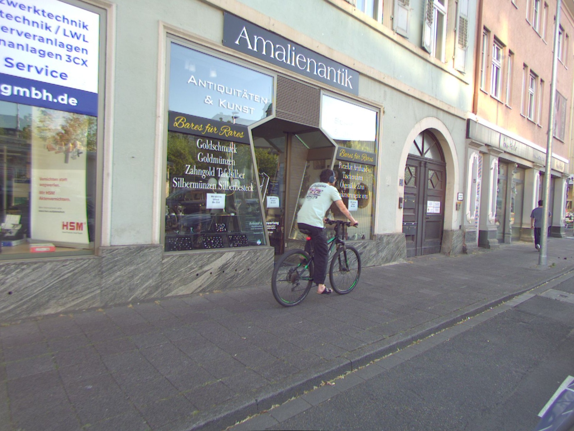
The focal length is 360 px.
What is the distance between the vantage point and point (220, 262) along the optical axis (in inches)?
201

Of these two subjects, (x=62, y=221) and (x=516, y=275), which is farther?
(x=516, y=275)

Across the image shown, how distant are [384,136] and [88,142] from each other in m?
5.68

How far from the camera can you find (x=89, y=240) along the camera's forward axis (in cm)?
430

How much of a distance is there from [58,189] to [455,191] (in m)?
9.53

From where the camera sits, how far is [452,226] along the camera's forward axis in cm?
1011

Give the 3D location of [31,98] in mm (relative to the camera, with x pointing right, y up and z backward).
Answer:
(-2602, 1148, -3645)

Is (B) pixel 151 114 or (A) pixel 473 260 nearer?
(B) pixel 151 114

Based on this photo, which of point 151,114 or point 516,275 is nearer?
point 151,114

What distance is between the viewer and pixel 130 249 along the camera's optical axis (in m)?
4.29

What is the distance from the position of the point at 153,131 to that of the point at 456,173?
336 inches

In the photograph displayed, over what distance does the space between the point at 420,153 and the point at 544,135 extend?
9.90m

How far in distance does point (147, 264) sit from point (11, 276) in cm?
133

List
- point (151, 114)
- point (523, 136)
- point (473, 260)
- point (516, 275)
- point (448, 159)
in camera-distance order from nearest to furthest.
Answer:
point (151, 114), point (516, 275), point (473, 260), point (448, 159), point (523, 136)

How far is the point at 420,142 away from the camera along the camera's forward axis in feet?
30.0

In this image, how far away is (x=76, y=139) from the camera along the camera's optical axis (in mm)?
4173

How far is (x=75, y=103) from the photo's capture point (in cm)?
392

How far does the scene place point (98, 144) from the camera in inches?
161

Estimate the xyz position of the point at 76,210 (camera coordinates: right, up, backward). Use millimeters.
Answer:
(-2840, 70, -4855)

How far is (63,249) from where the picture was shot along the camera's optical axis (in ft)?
13.0

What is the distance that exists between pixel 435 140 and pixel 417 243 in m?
2.80

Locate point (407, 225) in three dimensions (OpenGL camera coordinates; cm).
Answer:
(298, -24, -877)

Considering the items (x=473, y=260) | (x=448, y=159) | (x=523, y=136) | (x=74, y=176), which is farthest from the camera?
(x=523, y=136)
